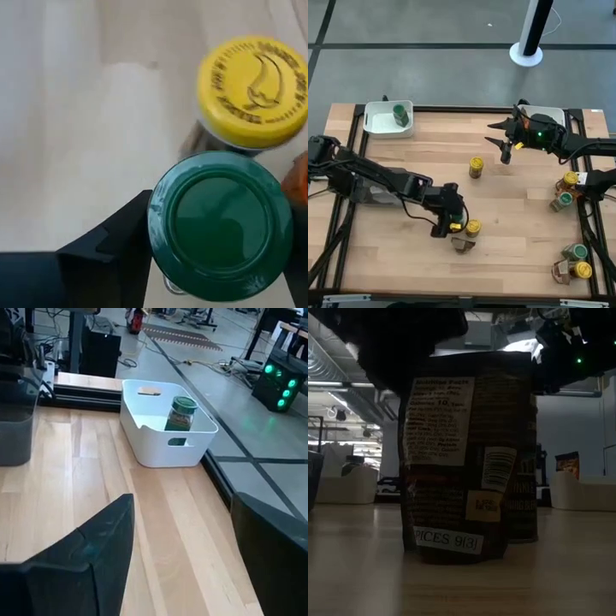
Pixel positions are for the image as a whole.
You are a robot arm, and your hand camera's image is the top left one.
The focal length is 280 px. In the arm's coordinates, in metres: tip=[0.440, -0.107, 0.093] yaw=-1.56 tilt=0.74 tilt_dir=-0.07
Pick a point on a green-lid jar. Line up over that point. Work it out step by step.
Green-lid jar: pixel (220, 224)
Spot straight below the gripper: (206, 205)
Offset right in the picture: about 0.000 m
Offset up in the picture: about -0.012 m
Picture right, in the arm's axes = (cos(yaw), sin(yaw)) = (cos(-1.56), sin(-1.56)) = (0.011, -1.000)
Picture up, in the arm's axes = (-sin(yaw), cos(yaw)) = (1.000, 0.011)
Move = offset right * picture right + offset up * picture up = 0.000 * (0.011, -1.000) + (-0.012) * (1.000, 0.011) = (-0.012, 0.000) m
Target = tip + move = (0.440, -0.107) + (-0.012, 0.000) = (0.428, -0.107) m
Distance to move = sqrt((-0.012)^2 + 0.000^2) = 0.012 m
Lined up before moving (within 0.02 m)? 0.012 < 0.02, so yes
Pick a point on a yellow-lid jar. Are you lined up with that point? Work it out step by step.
Yellow-lid jar: pixel (255, 90)
Spot straight below the gripper: (206, 205)
Offset right in the picture: about 0.019 m
Offset up in the picture: about 0.042 m
Picture right, in the arm's axes = (cos(yaw), sin(yaw)) = (cos(-1.56), sin(-1.56)) = (0.011, -1.000)
Picture up, in the arm's axes = (-sin(yaw), cos(yaw)) = (1.000, 0.011)
Move = offset right * picture right + offset up * picture up = 0.019 * (0.011, -1.000) + 0.042 * (1.000, 0.011) = (0.042, -0.019) m
Target = tip + move = (0.440, -0.107) + (0.042, -0.019) = (0.482, -0.126) m
Distance to move = sqrt(0.042^2 + (-0.019)^2) = 0.046 m
Lined up (within 0.02 m)? 0.046 >= 0.02, so no
